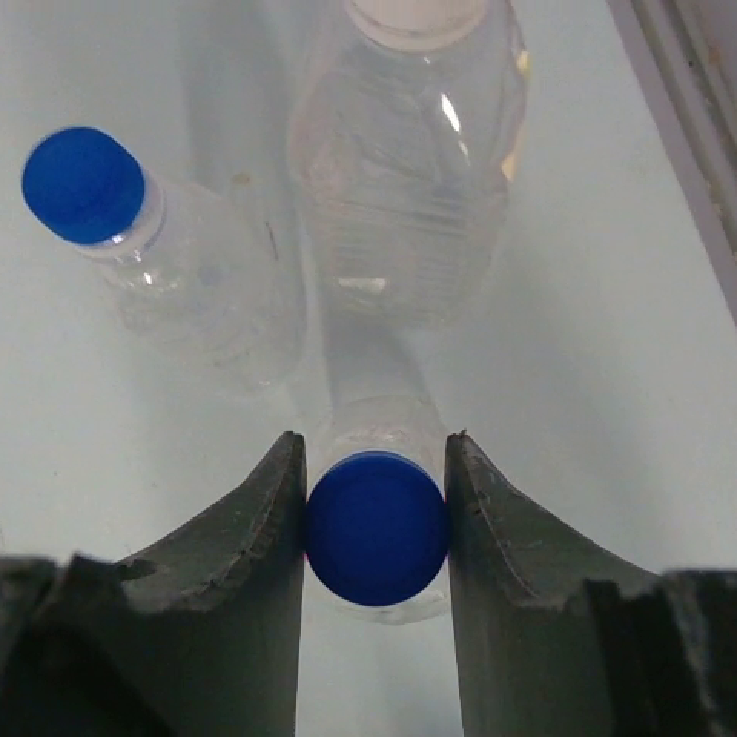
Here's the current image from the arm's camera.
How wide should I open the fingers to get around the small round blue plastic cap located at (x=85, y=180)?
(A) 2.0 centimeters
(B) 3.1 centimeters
B
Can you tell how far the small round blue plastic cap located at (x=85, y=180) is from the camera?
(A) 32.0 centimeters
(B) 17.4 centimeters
B
